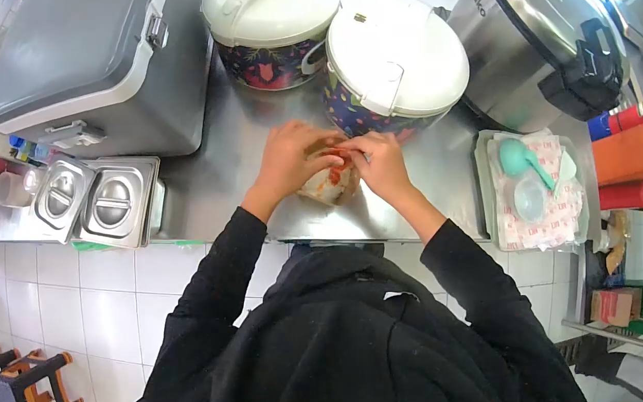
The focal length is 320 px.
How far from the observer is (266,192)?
1.442ft

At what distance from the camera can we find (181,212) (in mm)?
667

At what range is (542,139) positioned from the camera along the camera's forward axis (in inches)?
27.93

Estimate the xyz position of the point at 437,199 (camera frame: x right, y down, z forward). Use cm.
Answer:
(25.9, -0.9, 67.5)

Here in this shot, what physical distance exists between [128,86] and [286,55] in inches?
11.56

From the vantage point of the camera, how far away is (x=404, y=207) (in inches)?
17.63

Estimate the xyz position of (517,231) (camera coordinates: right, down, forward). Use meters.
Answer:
(0.476, 0.060, 0.660)

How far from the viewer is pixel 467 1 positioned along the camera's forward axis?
52.4 cm

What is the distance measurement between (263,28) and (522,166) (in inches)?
25.05

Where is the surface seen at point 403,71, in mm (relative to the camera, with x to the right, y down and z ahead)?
(123, -196, 438)

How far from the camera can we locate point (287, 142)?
0.430 m

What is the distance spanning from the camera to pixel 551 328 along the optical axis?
4.937 ft

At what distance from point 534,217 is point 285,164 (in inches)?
23.67

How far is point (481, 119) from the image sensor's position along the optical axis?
69.7 cm

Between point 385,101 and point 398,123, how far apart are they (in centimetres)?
8.1

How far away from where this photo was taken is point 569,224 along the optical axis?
0.673 metres

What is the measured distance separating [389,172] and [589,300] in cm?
187.3
